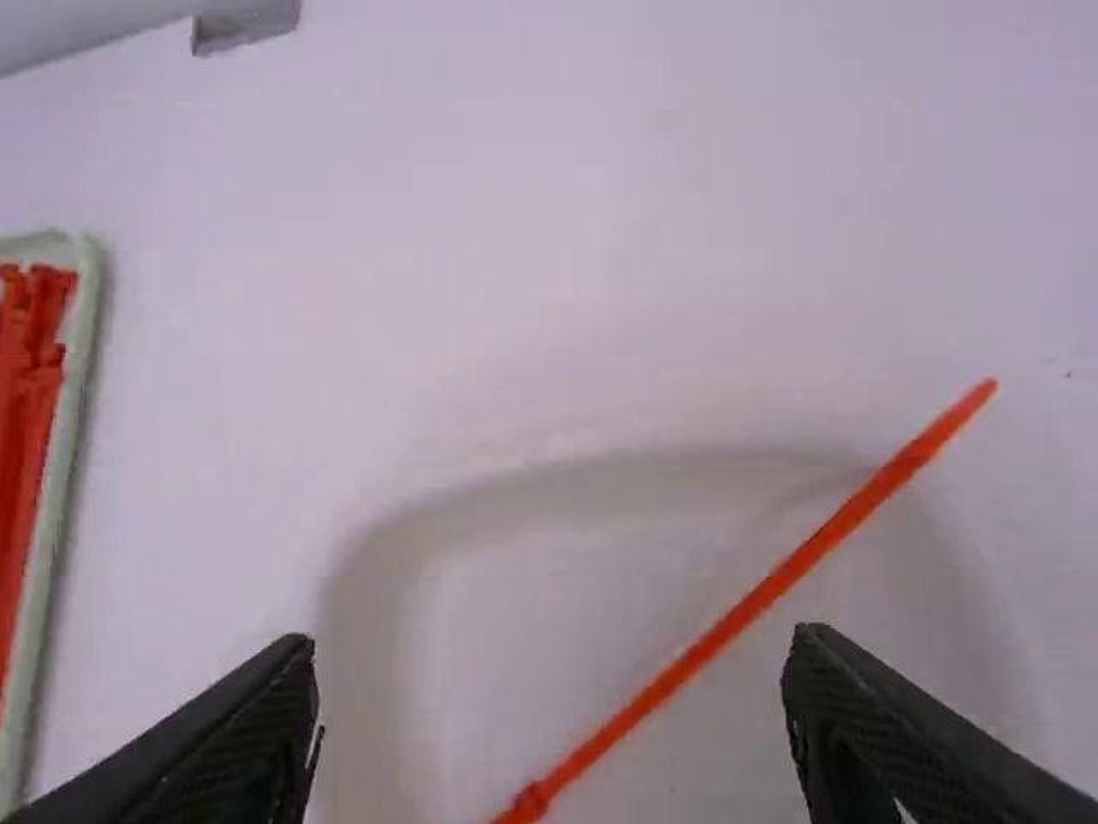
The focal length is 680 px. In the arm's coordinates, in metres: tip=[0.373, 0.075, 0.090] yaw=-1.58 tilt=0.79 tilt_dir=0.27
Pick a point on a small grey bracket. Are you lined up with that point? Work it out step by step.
Small grey bracket: at (241, 26)
Spot straight below the gripper: (663, 646)
Gap right in the picture ≈ -0.205 m
Gap up in the picture ≈ 0.308 m
Picture right, in the arm's axes = (cos(yaw), sin(yaw)) = (cos(-1.58), sin(-1.58)) = (-0.009, -1.000)
Picture up, in the arm's axes = (-sin(yaw), cos(yaw)) = (1.000, -0.009)
Move = gap right · picture right + gap up · picture up = -0.205 · (-0.009, -1.000) + 0.308 · (1.000, -0.009) = (0.310, 0.202) m
Target = tip + move = (0.373, 0.075) + (0.310, 0.202) = (0.683, 0.277) m
Distance to move = √(0.310² + 0.202²) = 0.370 m
Lined up (within 0.02 m)? 0.370 ≥ 0.02, so no
